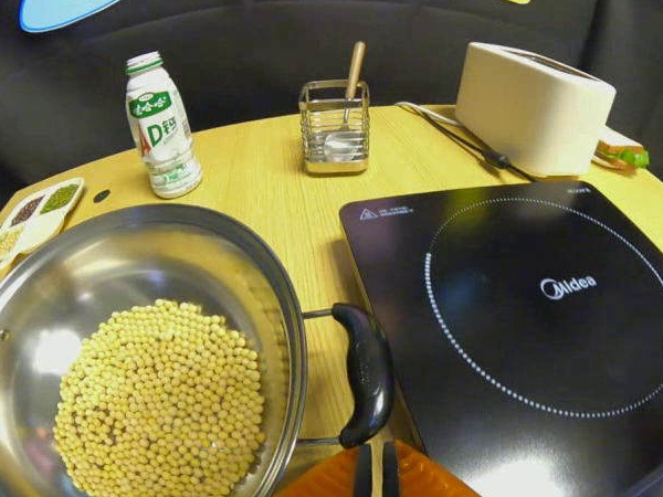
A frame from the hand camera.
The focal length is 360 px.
Looking through the camera, the cream toaster at (534, 107) is about 334 millimeters away.
The wooden-handled utensil at (356, 64) is at a depth of 398 millimeters.
Along the camera's viewing axis, the light wooden table at (255, 179) is 417 millimeters out.
By my estimate, the spot at pixel (329, 74) is 633 millimeters from the camera.
As for the green label at (151, 105) and the flat black induction cooktop at (554, 323), the farther away is the green label.
In this image, the depth of the spot at pixel (171, 334) is roughly 229 millimeters.
From the camera's viewpoint, the farther of the spot at pixel (269, 184) and the spot at pixel (623, 120) is the spot at pixel (623, 120).
From where the picture was taken, the spot at pixel (438, 242) is about 230 millimeters away.
